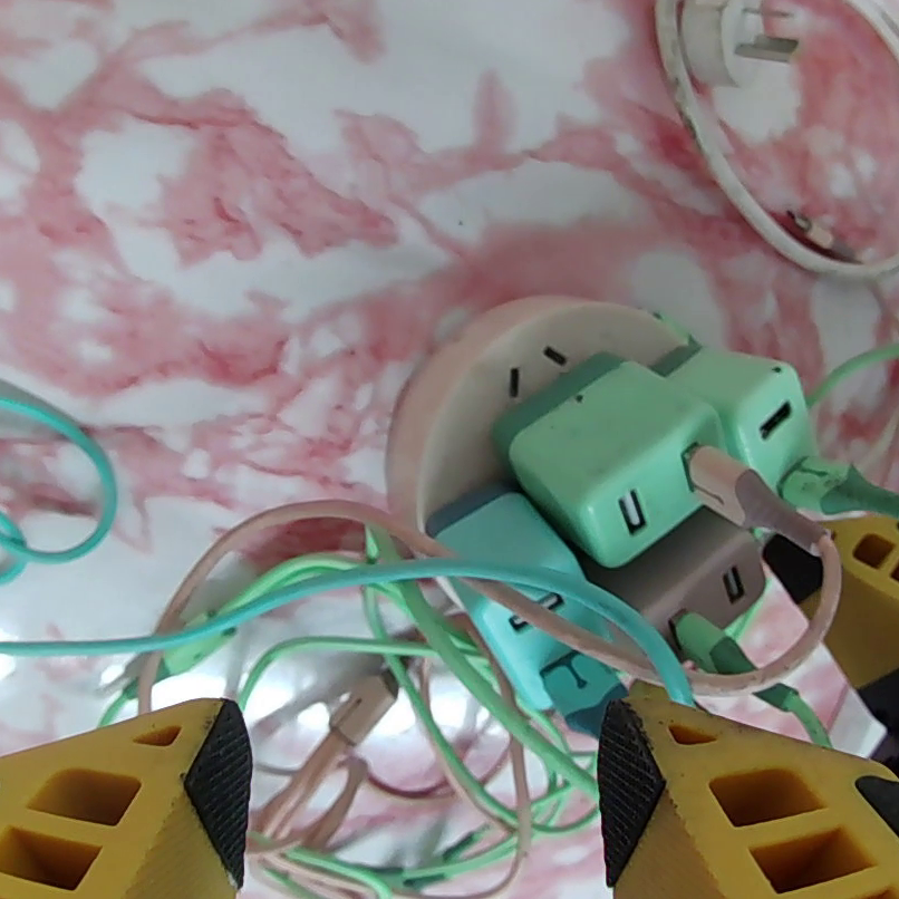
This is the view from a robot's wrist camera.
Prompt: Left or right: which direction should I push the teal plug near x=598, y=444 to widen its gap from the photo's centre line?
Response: Right.

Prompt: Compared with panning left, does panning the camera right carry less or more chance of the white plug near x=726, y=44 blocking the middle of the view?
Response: More.

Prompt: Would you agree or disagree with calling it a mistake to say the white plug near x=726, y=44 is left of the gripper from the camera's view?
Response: Agree.

